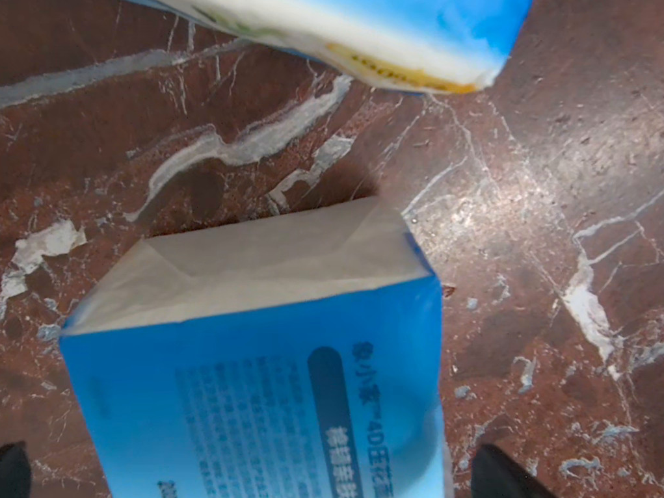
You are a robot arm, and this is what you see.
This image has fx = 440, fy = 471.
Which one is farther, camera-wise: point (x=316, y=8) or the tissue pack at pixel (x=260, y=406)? The tissue pack at pixel (x=260, y=406)
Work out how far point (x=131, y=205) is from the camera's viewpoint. 5.9 in
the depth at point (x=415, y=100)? 5.8 in
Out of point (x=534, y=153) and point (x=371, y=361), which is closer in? Point (x=371, y=361)
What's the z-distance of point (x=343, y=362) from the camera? 3.9 in
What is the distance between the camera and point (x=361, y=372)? 3.9 in
